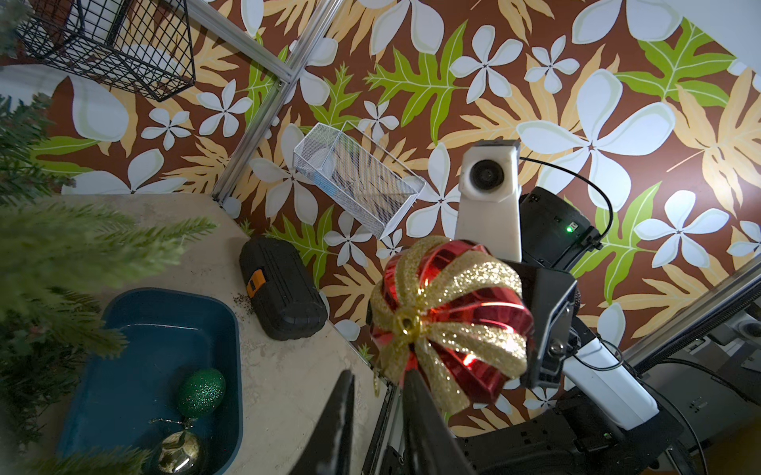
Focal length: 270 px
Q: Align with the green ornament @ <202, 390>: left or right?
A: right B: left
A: B
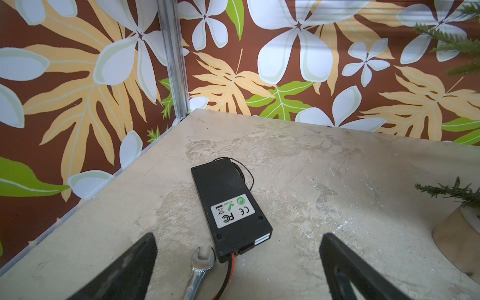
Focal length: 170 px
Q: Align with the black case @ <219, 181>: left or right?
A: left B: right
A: A
